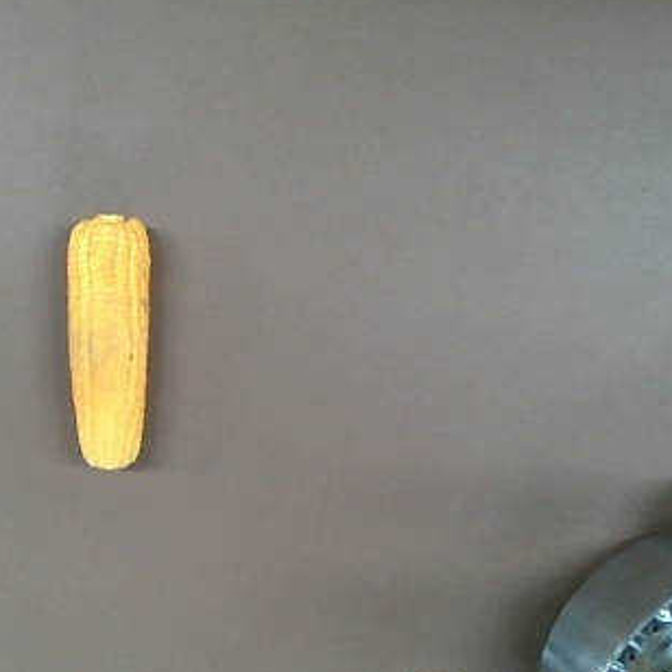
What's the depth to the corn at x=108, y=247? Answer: around 19.8 in
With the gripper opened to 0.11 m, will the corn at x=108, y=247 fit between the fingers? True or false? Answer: true
